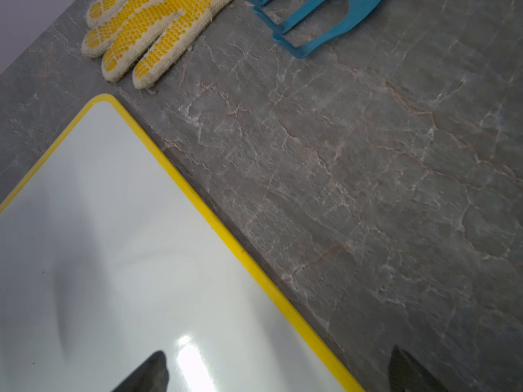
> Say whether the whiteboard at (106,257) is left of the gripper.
yes
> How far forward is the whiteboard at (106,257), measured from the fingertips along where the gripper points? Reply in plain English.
The whiteboard at (106,257) is 7.9 cm ahead.
